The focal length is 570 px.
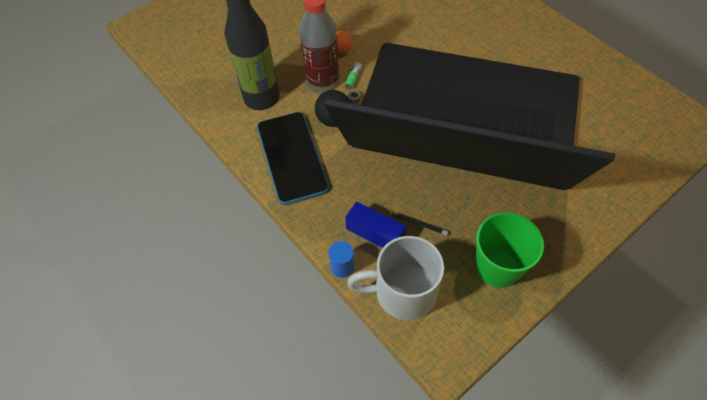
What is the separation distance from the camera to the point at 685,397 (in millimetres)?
1253

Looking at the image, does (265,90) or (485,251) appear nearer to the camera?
(485,251)

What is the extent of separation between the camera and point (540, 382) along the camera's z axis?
1279mm

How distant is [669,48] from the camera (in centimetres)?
180.2

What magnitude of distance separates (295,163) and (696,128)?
615 millimetres

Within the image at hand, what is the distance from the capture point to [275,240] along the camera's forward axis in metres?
1.486

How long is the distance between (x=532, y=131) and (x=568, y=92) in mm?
102

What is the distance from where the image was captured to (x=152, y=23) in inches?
40.33

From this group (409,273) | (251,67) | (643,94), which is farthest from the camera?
(643,94)

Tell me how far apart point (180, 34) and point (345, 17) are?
29.6cm

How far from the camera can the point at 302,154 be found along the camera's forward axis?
853mm

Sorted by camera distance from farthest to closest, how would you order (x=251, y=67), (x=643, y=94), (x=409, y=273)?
(x=643, y=94)
(x=251, y=67)
(x=409, y=273)

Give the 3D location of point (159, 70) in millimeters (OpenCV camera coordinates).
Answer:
(-330, -220, 964)

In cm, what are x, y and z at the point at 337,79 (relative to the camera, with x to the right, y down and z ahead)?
(-2.6, -19.6, 92.0)

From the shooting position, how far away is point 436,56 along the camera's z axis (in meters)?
0.946

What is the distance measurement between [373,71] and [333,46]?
0.104 meters

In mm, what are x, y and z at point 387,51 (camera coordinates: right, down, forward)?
(57, -251, 955)

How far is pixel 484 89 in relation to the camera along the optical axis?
2.969 ft

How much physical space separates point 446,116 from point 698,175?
3.441 feet

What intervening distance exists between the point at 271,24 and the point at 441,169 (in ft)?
1.389

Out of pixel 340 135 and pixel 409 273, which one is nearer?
pixel 409 273

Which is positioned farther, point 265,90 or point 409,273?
point 265,90

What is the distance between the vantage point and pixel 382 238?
75.5cm
